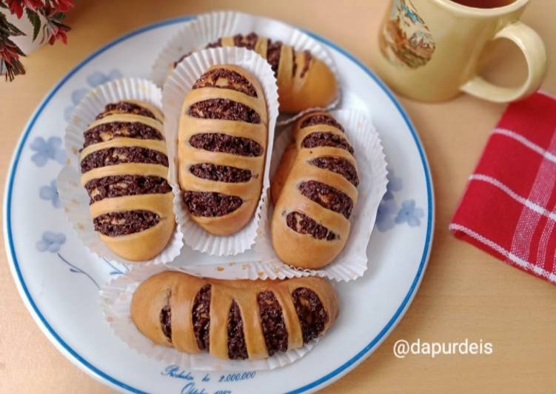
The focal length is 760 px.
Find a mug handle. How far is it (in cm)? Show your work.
Position in the image: (532, 61)
Edge pixels: (488, 99), (539, 35)
Apparent size = sqrt((539 - 488)**2 + (99 - 35)**2) = 82 px
True size ~ 4.9 cm
Depth = focal length * true size / apparent size = 760 * 4.9 / 82 = 45.4 cm
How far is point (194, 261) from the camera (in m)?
0.473
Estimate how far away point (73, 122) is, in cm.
48.8
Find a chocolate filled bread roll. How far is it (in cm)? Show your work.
Position in the image: (233, 314)
Edge pixels: (131, 312), (337, 315)
Apparent size = sqrt((337 - 131)**2 + (315 - 312)**2) = 206 px
True size ~ 11.7 cm
Depth = focal length * true size / apparent size = 760 * 11.7 / 206 = 43.2 cm
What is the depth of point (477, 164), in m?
0.501
